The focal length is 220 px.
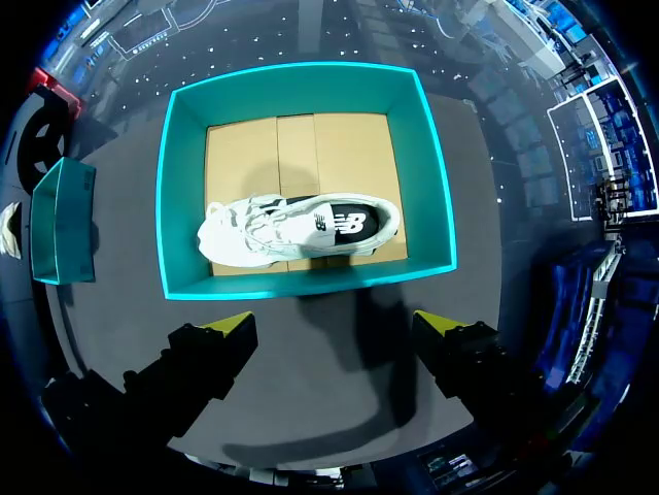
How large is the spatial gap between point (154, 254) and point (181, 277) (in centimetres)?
17.3

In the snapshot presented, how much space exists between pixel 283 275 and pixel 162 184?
0.220 m

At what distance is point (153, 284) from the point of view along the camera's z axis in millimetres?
326

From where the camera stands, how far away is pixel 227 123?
0.341 meters

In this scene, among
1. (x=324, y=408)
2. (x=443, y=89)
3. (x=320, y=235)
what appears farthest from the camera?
(x=443, y=89)

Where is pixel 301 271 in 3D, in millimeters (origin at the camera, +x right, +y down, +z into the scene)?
(-53, 54, 345)

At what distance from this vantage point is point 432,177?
268 millimetres

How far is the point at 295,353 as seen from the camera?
35.7cm

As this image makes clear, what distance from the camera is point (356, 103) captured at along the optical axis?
0.338m

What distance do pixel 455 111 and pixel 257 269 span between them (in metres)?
0.560

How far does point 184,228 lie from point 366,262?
29.8 cm

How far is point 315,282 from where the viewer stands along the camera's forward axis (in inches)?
9.85

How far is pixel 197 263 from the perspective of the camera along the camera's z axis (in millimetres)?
298

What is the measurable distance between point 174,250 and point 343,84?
1.126ft

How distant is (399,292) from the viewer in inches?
15.00

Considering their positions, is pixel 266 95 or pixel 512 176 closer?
pixel 266 95

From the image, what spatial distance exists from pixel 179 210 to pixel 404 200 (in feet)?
1.196

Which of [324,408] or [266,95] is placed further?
[324,408]

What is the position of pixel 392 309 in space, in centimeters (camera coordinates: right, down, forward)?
(10.9, 13.3, 37.9)

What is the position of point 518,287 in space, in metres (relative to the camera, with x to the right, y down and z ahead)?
(0.503, 0.135, 0.427)

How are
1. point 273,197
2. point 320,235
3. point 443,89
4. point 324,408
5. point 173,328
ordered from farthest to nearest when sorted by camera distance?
point 443,89 > point 324,408 > point 173,328 > point 273,197 > point 320,235

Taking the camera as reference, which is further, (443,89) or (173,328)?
(443,89)

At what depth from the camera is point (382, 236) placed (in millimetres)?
259
